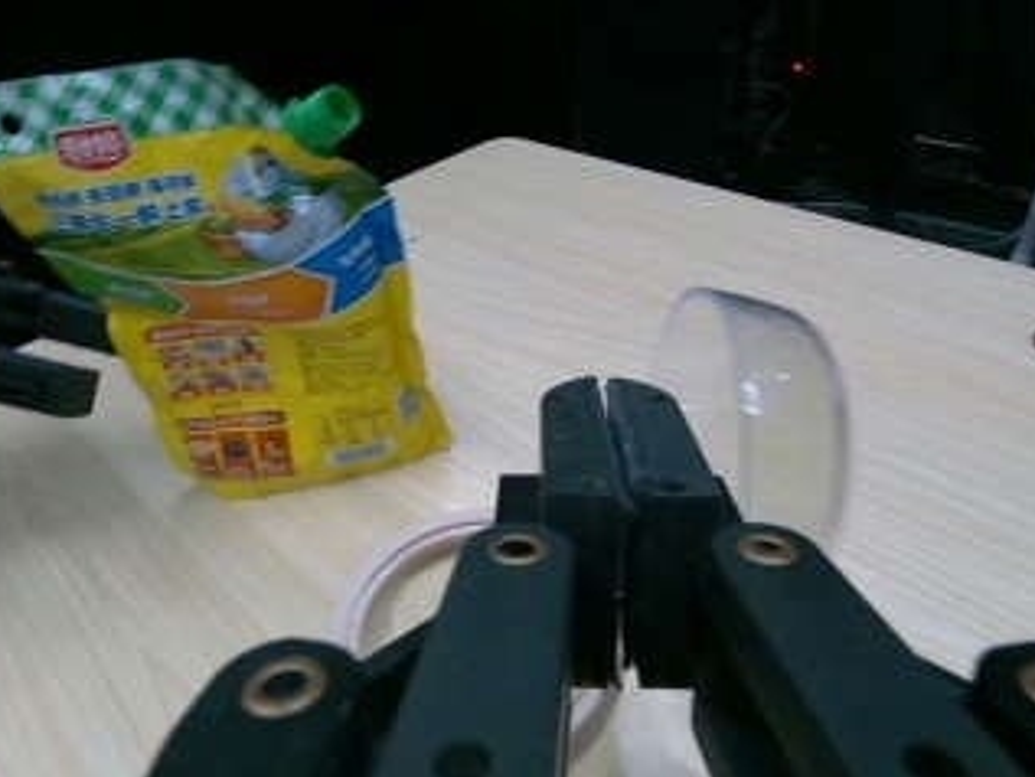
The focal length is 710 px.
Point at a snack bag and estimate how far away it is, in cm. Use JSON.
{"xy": [177, 190], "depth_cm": 26.7}
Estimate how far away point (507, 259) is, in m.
0.54
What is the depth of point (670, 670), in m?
0.08
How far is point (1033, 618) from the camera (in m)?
0.28
